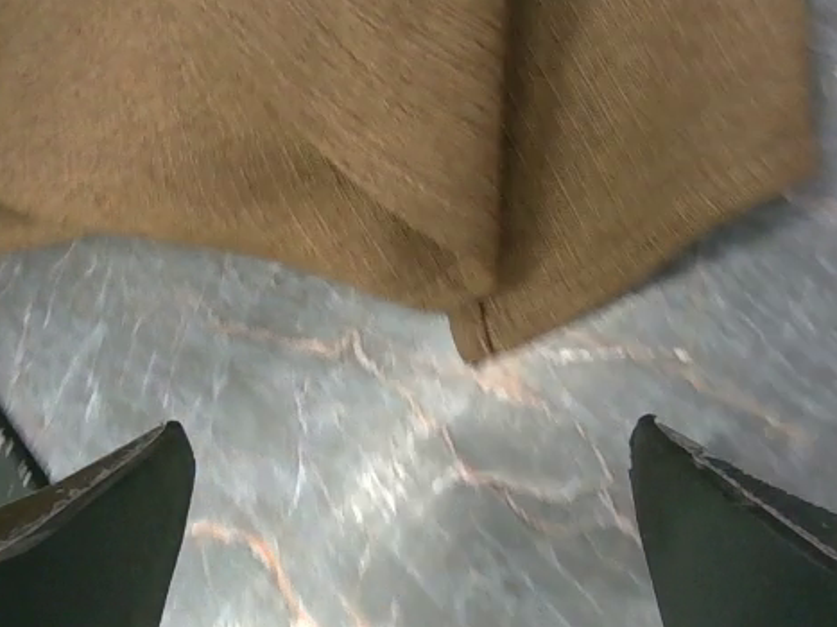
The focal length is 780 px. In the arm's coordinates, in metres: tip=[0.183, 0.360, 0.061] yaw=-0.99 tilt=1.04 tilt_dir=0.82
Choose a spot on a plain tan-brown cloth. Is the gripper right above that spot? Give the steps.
Plain tan-brown cloth: at (445, 110)
Going straight down, the gripper lands at: (490, 439)
Offset right in the picture ≈ 0.003 m
Offset up in the picture ≈ 0.071 m
Picture right, in the arm's axes = (cos(yaw), sin(yaw)) = (cos(-0.99), sin(-0.99)) = (0.549, -0.836)
Picture up, in the arm's axes = (-sin(yaw), cos(yaw)) = (0.836, 0.549)
Move = offset right · picture right + offset up · picture up = 0.003 · (0.549, -0.836) + 0.071 · (0.836, 0.549) = (0.061, 0.036) m
New position = tip + move = (0.183, 0.360) + (0.061, 0.036) = (0.244, 0.396) m
Distance to move = √(0.061² + 0.036²) = 0.071 m
Lined up (within 0.02 m)? 0.071 ≥ 0.02, so no
